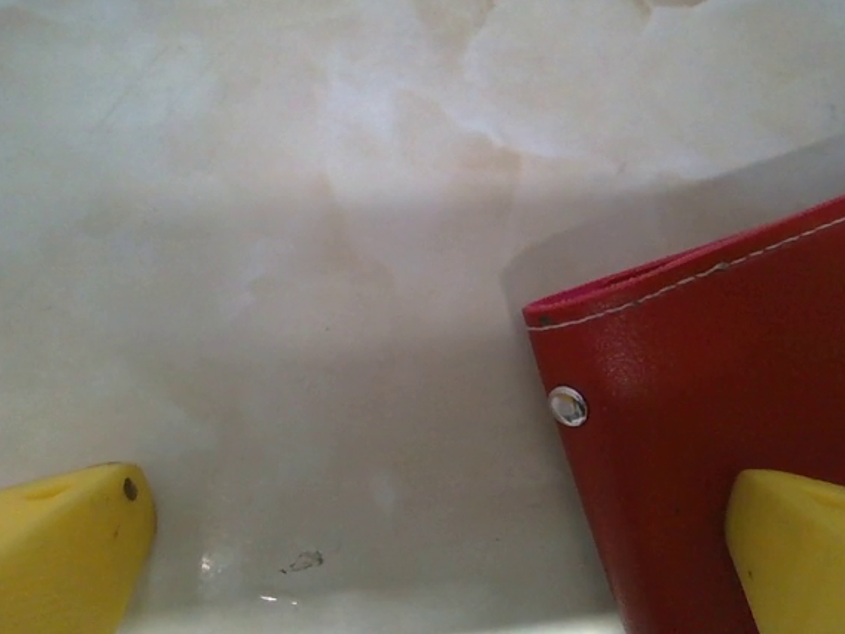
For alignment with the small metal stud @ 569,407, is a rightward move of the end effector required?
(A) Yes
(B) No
A
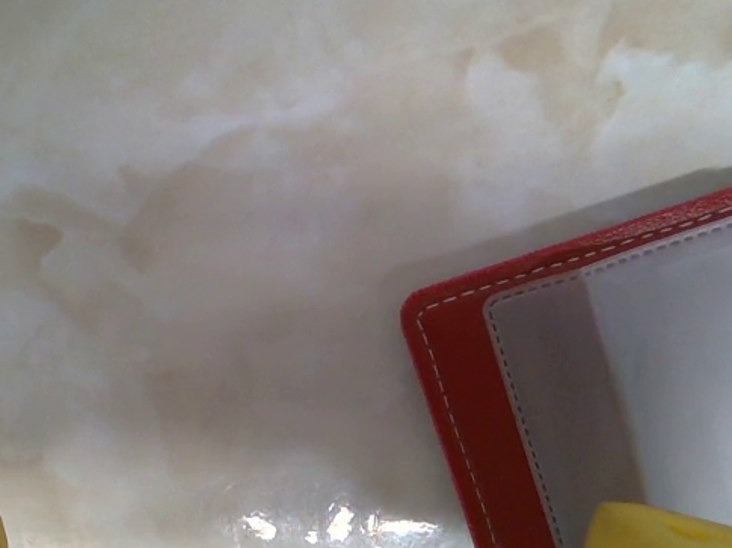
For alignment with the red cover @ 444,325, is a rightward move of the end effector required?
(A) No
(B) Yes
B
